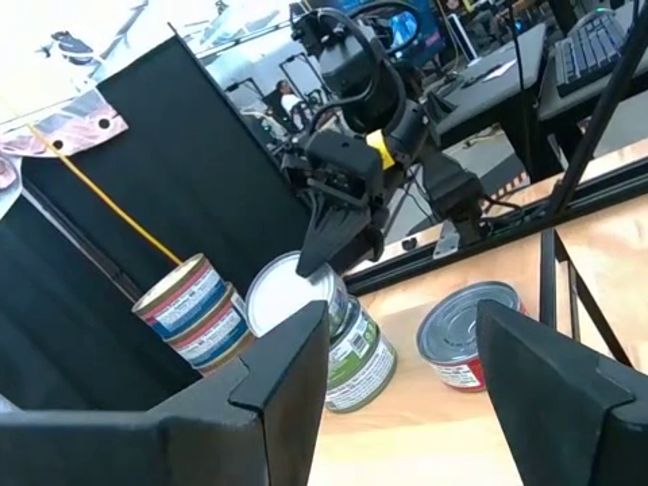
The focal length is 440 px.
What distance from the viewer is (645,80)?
79.4 centimetres

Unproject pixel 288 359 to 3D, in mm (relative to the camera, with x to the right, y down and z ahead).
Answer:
(-6, 20, 74)

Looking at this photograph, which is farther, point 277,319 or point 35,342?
point 35,342

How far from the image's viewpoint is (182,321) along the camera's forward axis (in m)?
0.43

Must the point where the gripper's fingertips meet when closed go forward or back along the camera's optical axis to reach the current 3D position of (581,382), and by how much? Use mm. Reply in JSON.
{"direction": "back", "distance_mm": 48}

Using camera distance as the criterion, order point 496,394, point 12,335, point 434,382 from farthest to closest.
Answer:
point 12,335
point 434,382
point 496,394

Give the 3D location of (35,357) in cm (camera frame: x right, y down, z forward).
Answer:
(-94.3, 37.5, 149.5)

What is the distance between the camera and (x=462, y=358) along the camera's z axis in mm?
302

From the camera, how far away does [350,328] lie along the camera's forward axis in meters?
0.37

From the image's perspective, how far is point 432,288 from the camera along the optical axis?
2.557 feet

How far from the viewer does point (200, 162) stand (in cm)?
196.2

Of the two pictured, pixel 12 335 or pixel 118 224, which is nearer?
pixel 12 335

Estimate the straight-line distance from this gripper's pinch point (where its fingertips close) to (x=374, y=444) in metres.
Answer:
0.27

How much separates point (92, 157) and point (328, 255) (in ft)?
5.74

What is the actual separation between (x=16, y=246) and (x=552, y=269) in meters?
1.85

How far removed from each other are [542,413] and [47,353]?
177.8cm

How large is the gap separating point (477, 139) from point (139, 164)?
140.6 cm

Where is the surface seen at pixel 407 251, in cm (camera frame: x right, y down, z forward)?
(18.0, 1.9, 93.0)

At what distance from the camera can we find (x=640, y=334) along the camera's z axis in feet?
1.45

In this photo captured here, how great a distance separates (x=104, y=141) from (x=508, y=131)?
1.54 meters

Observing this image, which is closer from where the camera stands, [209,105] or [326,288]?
[326,288]

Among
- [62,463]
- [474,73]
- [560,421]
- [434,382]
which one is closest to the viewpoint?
[62,463]

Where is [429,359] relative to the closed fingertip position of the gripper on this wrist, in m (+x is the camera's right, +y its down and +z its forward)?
(0.063, 0.069, 0.220)

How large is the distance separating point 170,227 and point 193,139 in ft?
1.29

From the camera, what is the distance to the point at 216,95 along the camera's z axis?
196.0 cm

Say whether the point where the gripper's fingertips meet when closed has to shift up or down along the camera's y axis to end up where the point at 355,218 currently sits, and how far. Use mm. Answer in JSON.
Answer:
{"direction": "up", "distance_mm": 41}

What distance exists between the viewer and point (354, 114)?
40.3 cm
